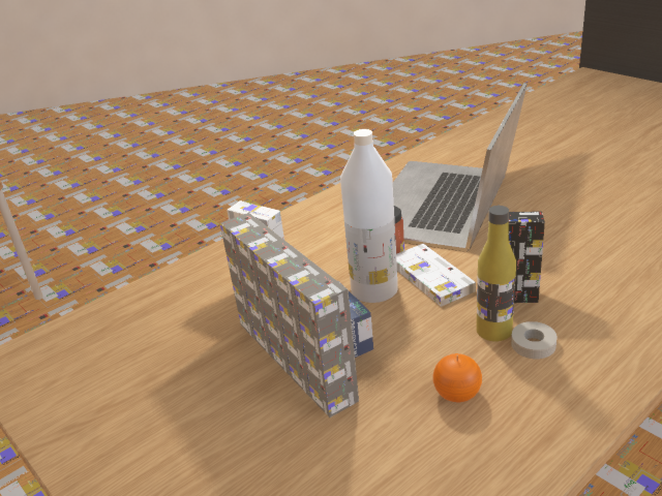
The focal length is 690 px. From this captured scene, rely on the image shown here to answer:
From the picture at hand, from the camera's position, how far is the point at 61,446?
3.377 feet

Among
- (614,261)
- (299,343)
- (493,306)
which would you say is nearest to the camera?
(299,343)

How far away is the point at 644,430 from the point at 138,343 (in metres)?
1.293

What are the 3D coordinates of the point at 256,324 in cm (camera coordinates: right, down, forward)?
(-12.4, 12.8, 115.8)

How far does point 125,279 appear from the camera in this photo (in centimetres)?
259.2

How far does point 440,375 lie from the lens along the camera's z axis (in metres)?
0.998

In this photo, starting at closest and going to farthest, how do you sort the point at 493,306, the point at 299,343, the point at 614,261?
1. the point at 299,343
2. the point at 493,306
3. the point at 614,261

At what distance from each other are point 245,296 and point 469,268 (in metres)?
0.440

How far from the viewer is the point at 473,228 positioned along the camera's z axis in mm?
1328

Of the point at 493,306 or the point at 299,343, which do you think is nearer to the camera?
the point at 299,343

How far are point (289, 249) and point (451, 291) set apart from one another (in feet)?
1.118

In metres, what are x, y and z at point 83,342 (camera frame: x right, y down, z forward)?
(-0.432, 0.165, 1.236)

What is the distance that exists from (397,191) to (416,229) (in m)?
0.179

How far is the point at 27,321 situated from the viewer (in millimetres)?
2423

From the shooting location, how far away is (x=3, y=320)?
244.2cm

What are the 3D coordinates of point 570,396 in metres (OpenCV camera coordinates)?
(0.354, 0.220, 1.008)

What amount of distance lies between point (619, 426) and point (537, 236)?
0.331 m

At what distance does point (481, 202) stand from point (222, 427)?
63.9 centimetres

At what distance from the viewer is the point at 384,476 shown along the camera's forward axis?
3.022 ft

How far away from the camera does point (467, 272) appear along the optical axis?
130.5 centimetres

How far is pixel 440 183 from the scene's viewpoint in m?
1.596

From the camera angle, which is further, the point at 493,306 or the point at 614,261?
the point at 614,261
